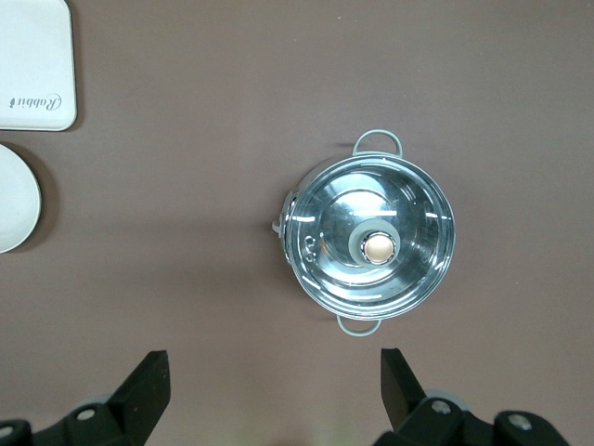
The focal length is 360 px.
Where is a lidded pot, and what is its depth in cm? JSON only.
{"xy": [371, 243], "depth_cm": 46.1}
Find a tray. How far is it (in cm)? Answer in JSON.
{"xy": [35, 65], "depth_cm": 59.7}
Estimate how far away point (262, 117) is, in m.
0.61
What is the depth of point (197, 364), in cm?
68.0
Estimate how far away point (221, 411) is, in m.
0.69
